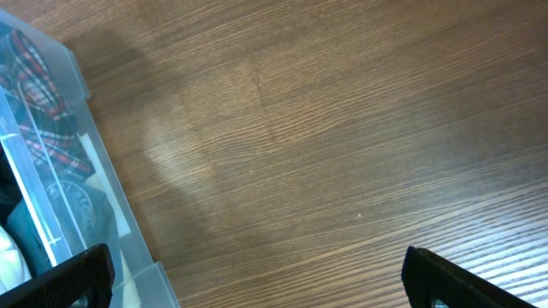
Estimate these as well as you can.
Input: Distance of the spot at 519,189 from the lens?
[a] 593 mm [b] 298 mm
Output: b
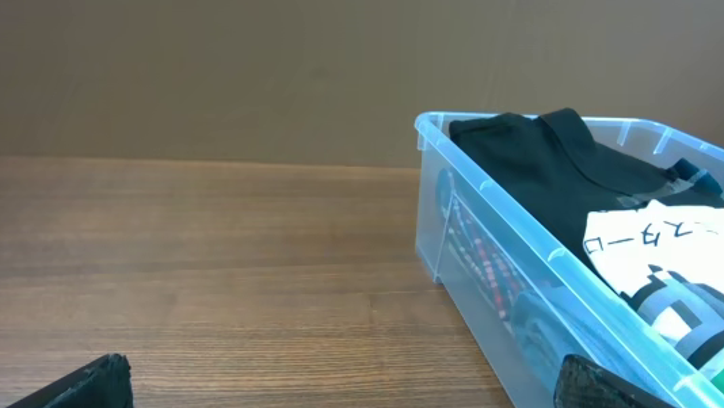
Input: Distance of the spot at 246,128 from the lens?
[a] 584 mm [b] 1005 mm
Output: a
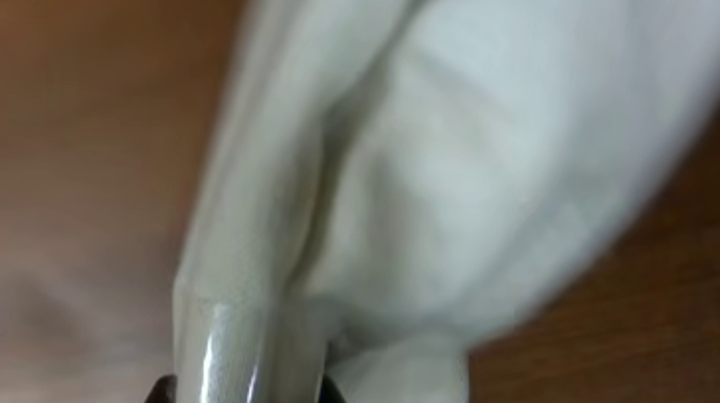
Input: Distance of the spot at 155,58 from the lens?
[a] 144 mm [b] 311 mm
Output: b
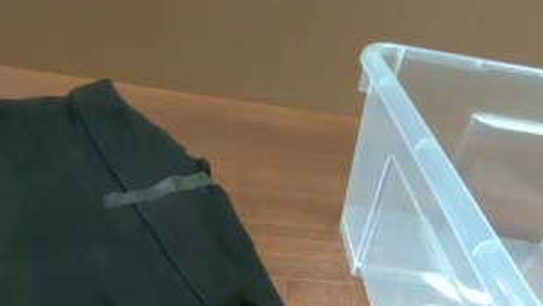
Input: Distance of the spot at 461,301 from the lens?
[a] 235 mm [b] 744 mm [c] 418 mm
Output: a
